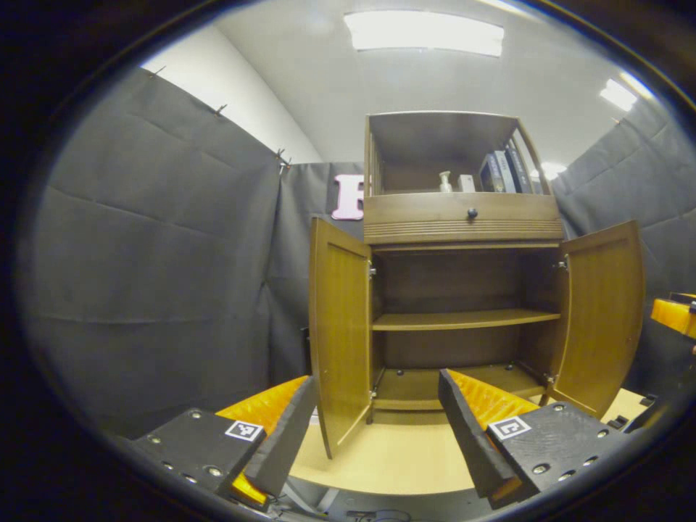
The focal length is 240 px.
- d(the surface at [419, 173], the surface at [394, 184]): 13.9 centimeters
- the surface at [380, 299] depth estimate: 77.1 centimeters
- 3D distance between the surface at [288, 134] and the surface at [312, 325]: 263.3 centimeters
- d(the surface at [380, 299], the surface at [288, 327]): 59.6 centimeters
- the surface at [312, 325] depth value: 35.4 centimeters
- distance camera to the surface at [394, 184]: 103.7 centimeters
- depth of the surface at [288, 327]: 112.1 centimeters
